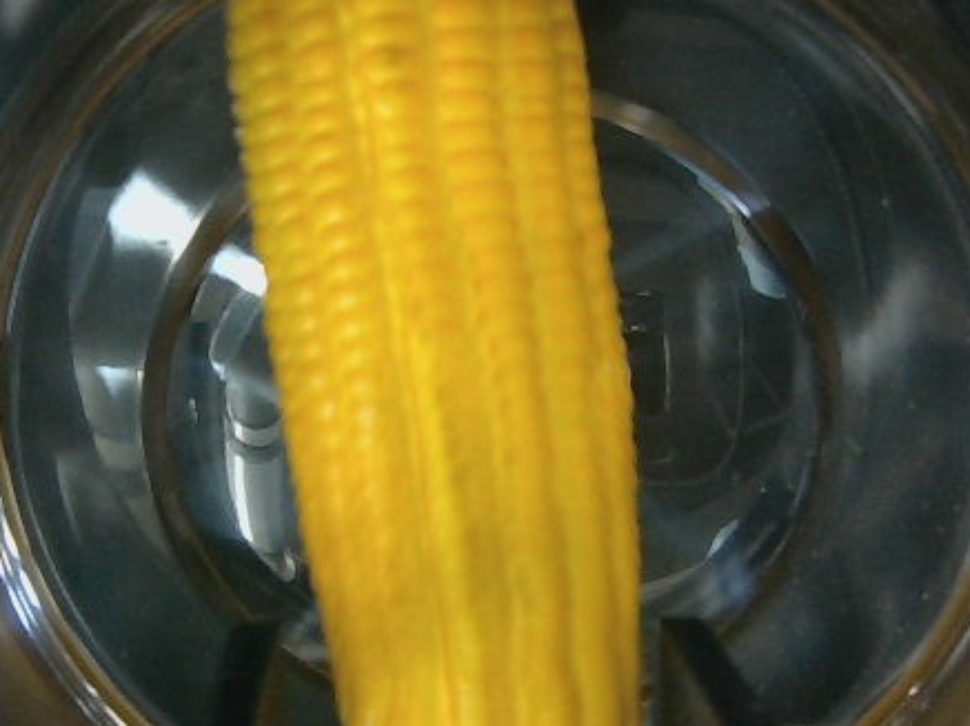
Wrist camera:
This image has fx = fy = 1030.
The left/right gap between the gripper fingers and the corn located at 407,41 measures 0.01 m to the left.
